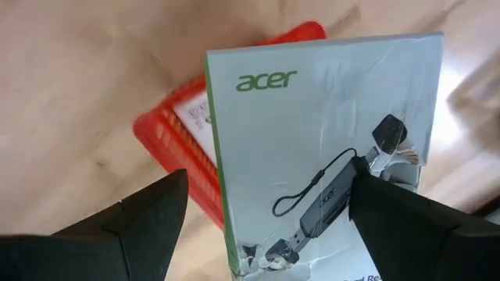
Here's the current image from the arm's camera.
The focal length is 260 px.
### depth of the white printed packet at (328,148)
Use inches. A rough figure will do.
4

